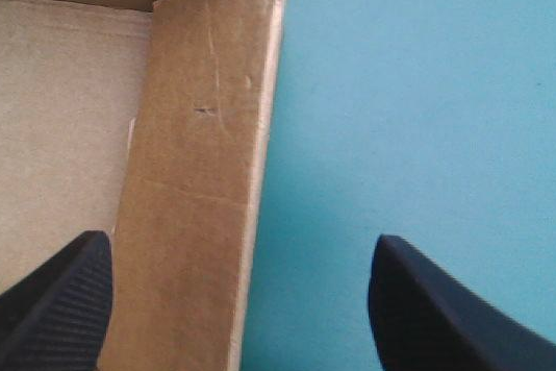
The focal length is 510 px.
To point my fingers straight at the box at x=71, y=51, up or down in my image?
Up.
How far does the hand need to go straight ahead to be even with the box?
7.3 inches.
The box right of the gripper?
Nope.
